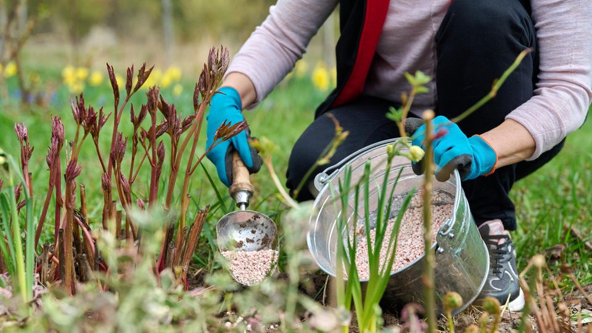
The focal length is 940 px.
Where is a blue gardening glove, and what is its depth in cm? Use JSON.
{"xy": [238, 142], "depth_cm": 154.9}
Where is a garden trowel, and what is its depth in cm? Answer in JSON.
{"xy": [244, 219], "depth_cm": 152.8}
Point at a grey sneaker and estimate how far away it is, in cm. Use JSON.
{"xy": [501, 266], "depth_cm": 158.2}
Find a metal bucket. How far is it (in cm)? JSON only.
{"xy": [447, 246], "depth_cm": 132.8}
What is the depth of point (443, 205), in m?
1.557
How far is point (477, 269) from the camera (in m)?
1.418
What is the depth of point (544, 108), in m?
1.506
